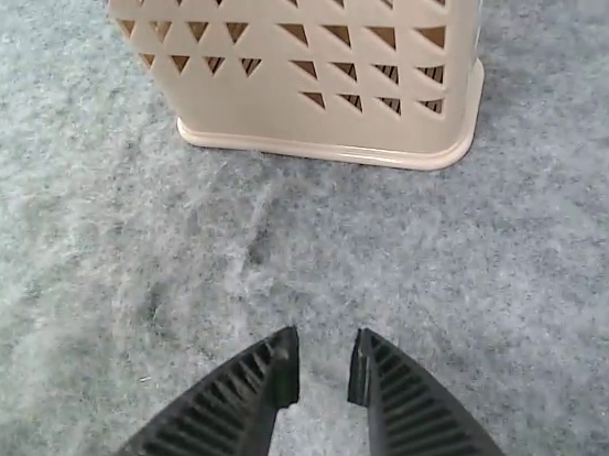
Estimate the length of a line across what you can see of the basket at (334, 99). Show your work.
Actual span ≈ 14.4 cm
Edges: (158, 84), (481, 84)
Apparent span = 481 - 158 = 323 px
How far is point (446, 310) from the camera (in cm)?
18.2
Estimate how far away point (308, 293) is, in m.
0.194
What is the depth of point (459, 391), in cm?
16.8
